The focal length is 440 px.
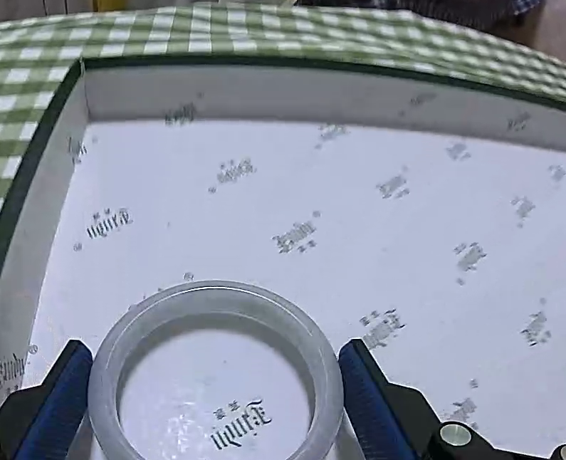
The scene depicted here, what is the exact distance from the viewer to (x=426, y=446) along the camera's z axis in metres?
0.076

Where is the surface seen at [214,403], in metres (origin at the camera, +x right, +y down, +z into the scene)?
(-0.019, 0.052, 0.122)

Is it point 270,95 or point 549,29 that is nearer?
point 270,95

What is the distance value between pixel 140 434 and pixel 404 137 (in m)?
0.190

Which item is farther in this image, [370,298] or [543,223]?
[543,223]

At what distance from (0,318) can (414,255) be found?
0.151 metres

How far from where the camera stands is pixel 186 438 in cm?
11.3

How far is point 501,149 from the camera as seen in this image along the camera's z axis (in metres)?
0.238

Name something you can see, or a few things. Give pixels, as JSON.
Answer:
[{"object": "pale bangle", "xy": [216, 396]}]

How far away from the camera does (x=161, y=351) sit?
5.11 inches

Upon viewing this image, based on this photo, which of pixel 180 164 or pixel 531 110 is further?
pixel 531 110

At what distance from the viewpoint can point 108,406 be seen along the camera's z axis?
0.106 metres

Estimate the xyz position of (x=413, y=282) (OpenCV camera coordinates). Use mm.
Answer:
(51, 20, 164)

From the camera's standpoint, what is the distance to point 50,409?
0.259 feet

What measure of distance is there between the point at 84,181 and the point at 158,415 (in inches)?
4.18

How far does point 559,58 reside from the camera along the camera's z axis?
132.5 cm

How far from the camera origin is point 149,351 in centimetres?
12.9
